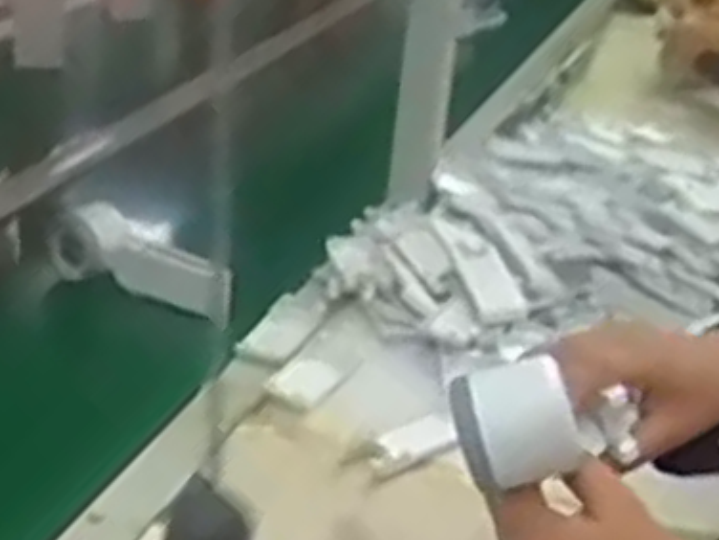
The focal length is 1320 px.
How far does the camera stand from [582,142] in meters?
1.48

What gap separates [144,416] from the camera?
1.16m

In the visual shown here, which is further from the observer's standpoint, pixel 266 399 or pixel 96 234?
pixel 96 234

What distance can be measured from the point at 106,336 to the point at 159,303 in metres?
0.07

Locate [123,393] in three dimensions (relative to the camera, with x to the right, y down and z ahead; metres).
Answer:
(-0.208, 0.109, 1.149)

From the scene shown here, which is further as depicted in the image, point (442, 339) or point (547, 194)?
point (547, 194)

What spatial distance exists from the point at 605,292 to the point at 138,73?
939mm

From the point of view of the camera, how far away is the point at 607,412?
0.70m

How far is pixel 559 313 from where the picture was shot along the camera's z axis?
1080 mm

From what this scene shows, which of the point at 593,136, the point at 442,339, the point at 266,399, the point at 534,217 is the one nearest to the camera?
the point at 266,399

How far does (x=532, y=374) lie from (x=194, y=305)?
483mm

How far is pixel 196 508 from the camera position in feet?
0.66

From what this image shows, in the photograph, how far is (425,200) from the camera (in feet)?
4.26

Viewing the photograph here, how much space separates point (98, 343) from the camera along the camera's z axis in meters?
1.13

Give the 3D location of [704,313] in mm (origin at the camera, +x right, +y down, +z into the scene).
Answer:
(286, 36, 1116)

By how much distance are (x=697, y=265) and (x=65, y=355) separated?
1.819ft

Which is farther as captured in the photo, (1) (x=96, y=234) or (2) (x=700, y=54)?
(2) (x=700, y=54)

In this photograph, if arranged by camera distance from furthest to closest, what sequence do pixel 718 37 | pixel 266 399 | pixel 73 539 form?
pixel 718 37, pixel 266 399, pixel 73 539

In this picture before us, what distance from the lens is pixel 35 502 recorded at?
4.086 ft

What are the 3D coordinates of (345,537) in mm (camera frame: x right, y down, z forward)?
(-8, 158, 775)

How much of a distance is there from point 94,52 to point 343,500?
110.0 cm

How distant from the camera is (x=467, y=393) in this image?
0.63 m

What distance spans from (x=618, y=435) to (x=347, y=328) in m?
0.37
